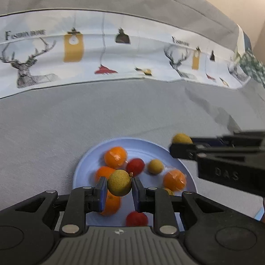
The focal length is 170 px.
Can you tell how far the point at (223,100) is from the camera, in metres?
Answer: 0.665 m
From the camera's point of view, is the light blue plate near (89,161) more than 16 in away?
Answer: No
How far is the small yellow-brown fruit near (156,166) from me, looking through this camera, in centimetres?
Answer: 28.2 cm
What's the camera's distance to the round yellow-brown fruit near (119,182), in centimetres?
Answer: 13.9 cm
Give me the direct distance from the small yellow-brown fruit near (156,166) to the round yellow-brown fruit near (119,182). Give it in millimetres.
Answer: 153 mm
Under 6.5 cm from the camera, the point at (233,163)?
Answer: No
